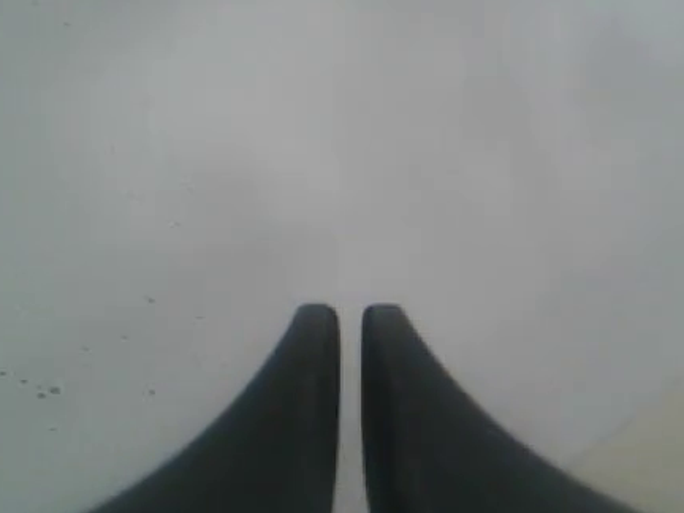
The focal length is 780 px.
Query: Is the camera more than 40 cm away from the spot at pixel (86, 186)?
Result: Yes.
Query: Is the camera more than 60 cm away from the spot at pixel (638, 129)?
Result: Yes.
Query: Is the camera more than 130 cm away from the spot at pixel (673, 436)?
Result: No.
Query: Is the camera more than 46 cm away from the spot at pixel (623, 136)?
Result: Yes.
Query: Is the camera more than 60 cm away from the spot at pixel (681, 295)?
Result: Yes.
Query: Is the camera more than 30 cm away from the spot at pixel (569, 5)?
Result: Yes.
